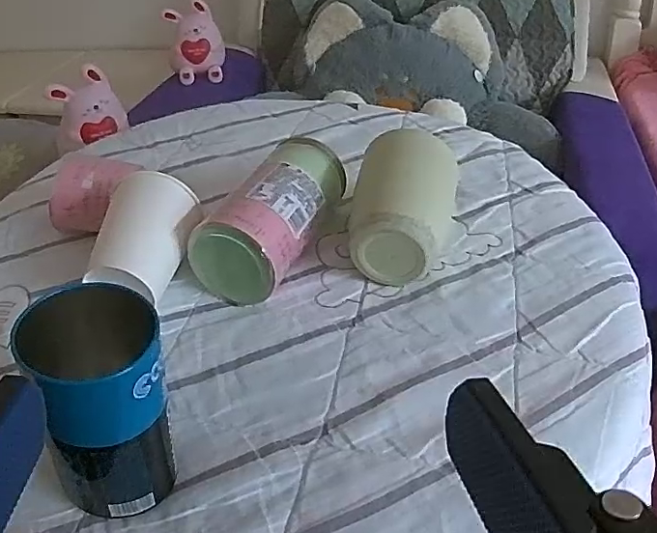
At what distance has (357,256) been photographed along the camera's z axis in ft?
1.363

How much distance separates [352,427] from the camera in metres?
0.328

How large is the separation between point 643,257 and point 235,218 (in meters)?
0.555

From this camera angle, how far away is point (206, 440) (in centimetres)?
32.2

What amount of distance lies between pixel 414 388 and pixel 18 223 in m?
0.368

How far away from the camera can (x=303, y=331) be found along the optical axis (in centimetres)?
39.0

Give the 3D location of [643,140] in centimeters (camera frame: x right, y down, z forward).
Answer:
(57.9, -21.5, 95.9)

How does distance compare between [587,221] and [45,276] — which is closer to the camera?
[45,276]

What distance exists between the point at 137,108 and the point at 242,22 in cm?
38.0

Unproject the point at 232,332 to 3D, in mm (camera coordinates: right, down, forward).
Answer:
(-63, 44, 389)

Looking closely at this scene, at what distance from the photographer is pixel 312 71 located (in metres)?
1.121

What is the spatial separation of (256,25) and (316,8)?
141 mm

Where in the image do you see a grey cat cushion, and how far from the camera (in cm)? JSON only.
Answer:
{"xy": [409, 61], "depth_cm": 104.7}

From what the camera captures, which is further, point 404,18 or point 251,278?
point 404,18

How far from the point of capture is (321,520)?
0.281 m

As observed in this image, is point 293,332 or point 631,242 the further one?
point 631,242

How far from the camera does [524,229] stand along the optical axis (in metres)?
0.478

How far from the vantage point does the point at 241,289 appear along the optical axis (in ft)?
1.323
